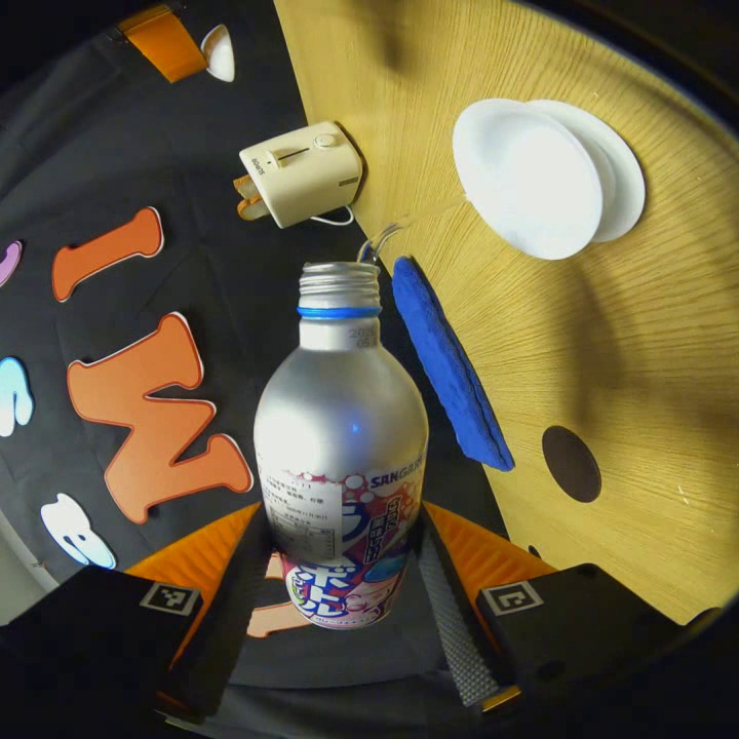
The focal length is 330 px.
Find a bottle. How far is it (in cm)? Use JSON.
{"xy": [339, 417], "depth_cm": 9.3}
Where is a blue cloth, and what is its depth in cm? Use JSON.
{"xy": [443, 357], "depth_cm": 46.6}
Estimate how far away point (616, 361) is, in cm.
15.4
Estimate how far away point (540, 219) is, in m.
0.104
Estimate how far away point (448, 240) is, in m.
0.314
